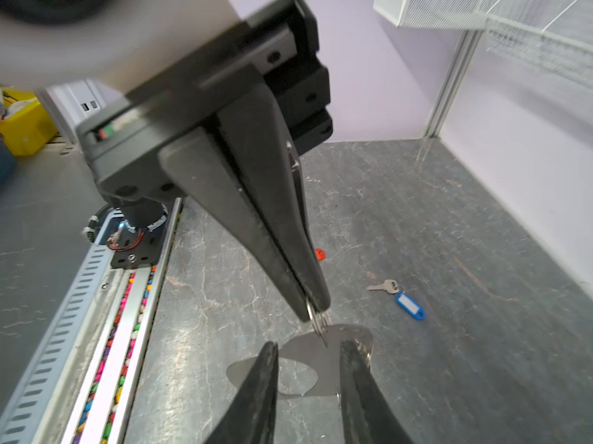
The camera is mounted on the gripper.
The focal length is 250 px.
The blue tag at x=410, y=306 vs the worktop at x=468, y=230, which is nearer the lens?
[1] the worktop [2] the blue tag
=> [2] the blue tag
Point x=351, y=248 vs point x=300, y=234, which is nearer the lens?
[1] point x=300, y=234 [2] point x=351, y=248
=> [1] point x=300, y=234
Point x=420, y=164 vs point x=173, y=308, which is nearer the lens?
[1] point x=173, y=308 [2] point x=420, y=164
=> [1] point x=173, y=308
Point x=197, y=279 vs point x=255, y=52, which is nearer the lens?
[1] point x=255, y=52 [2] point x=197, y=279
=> [1] point x=255, y=52
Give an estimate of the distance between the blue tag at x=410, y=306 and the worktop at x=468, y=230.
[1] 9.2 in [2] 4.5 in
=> [1] 9.2 in
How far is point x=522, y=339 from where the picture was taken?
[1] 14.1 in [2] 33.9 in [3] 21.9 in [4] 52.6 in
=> [1] 14.1 in
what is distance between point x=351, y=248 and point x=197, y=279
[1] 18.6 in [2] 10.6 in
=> [2] 10.6 in
